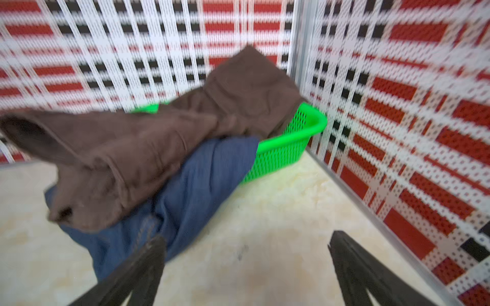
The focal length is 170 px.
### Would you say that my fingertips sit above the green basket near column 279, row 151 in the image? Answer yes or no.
no

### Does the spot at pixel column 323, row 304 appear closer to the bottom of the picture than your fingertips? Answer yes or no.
yes

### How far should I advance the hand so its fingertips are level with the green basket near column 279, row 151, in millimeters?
216 millimeters

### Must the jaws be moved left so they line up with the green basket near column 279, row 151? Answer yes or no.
no

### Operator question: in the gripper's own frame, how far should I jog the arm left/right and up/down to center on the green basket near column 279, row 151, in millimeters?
right 61 millimeters / down 51 millimeters

